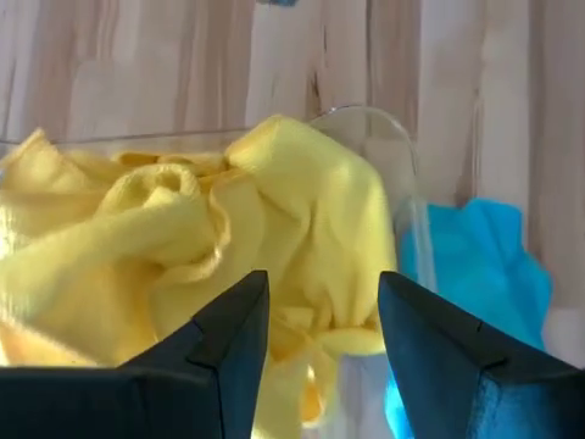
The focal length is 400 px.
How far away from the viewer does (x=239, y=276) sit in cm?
20.5

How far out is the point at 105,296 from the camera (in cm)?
17.0

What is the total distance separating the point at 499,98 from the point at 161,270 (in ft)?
0.911

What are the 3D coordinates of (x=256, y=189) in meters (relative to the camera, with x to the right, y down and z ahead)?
(-0.020, -0.016, 0.216)

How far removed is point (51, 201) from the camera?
7.00 inches

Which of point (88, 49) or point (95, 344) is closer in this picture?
point (95, 344)

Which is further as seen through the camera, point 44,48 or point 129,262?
point 44,48

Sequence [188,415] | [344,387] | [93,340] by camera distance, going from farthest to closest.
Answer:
[344,387] → [93,340] → [188,415]

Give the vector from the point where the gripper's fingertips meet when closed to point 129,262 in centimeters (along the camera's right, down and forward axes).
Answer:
(-8.4, -0.1, 6.8)

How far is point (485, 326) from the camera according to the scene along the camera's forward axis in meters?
0.072

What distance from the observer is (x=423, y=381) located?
7.7 centimetres

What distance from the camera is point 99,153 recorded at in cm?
29.3

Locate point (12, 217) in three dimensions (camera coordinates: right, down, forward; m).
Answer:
(-0.120, -0.001, 0.167)

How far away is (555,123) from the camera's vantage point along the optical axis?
0.996 ft

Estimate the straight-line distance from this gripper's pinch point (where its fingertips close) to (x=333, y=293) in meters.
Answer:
0.122

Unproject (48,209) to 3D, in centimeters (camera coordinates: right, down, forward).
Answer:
(-10.9, -0.5, 17.5)

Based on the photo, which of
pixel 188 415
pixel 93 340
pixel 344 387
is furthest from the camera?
pixel 344 387

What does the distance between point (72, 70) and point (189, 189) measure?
7.44 inches

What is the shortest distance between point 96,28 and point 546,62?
35.1 centimetres

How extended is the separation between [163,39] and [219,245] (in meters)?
0.196

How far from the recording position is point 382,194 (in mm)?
222

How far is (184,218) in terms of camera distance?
0.183 m

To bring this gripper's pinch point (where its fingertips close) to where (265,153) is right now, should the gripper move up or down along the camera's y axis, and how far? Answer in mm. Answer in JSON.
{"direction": "up", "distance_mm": 55}

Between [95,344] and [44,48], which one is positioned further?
[44,48]

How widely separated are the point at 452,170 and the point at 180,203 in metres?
0.211

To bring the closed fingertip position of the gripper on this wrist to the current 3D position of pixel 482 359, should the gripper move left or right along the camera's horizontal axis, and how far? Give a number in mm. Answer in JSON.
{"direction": "right", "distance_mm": 19}

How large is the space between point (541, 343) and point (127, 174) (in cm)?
29.8
